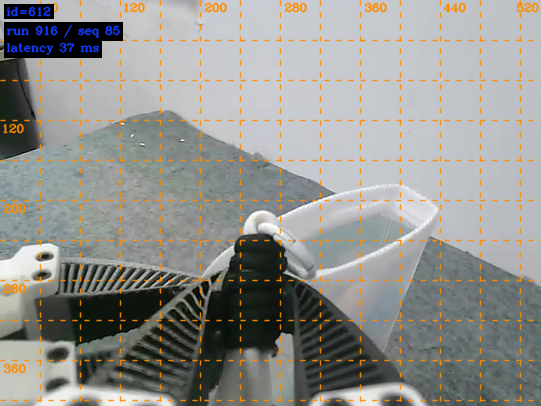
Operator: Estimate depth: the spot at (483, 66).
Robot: 41.6 cm.
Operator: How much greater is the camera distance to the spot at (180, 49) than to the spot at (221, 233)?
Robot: 19.5 cm.
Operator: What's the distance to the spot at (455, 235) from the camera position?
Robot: 52.2 cm.
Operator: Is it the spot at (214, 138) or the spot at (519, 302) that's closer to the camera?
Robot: The spot at (519, 302).
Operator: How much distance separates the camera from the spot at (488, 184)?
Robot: 46.7 cm.
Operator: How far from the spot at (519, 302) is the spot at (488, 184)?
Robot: 14.6 cm.
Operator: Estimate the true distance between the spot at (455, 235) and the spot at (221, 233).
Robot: 31.7 cm.
